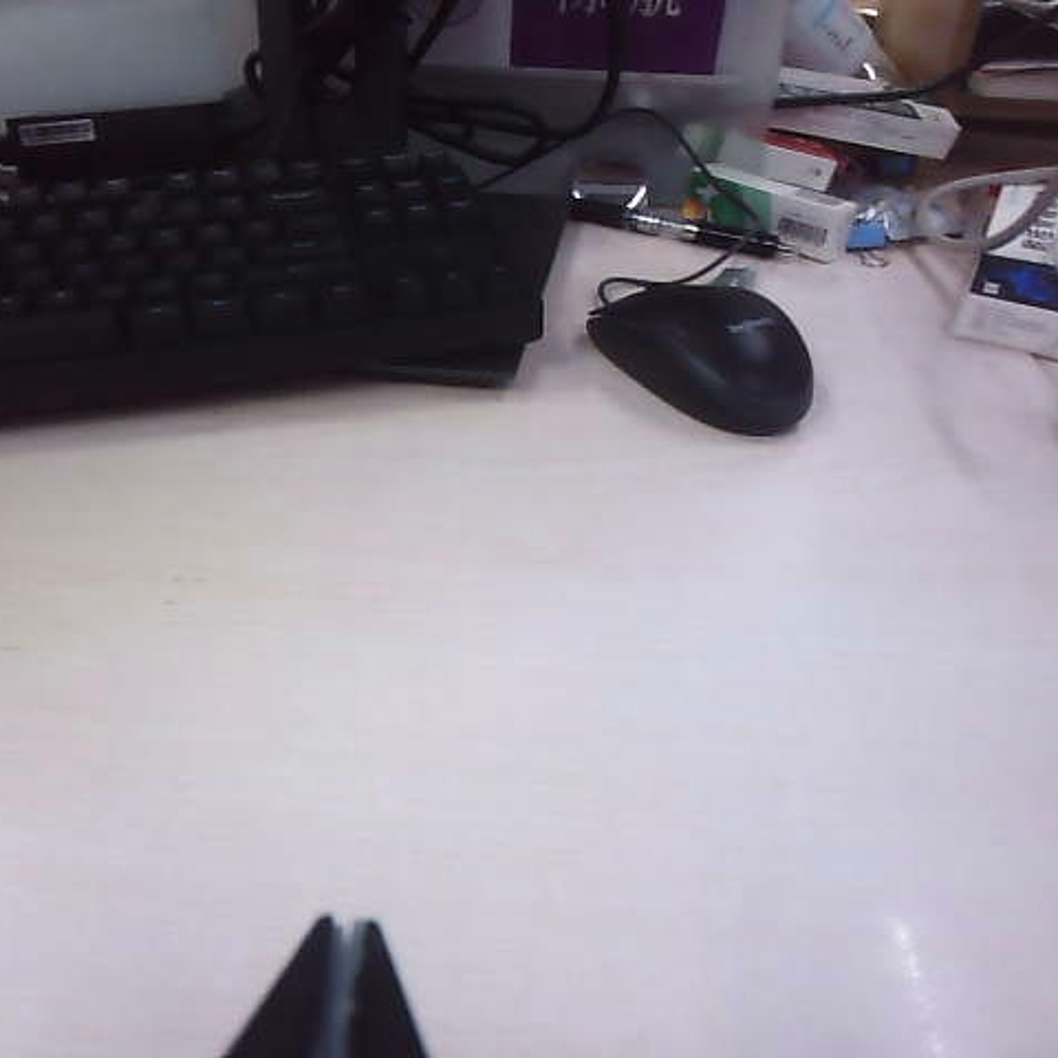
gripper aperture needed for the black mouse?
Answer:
I'd say 2.3 inches.
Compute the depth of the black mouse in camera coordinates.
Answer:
The depth is 15.2 inches.
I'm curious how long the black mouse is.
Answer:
I make the black mouse about 3.7 inches.
